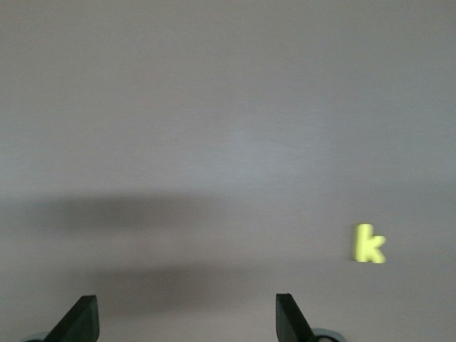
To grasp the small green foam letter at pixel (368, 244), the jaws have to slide right.
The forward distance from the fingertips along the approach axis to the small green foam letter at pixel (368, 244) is 9.6 cm.
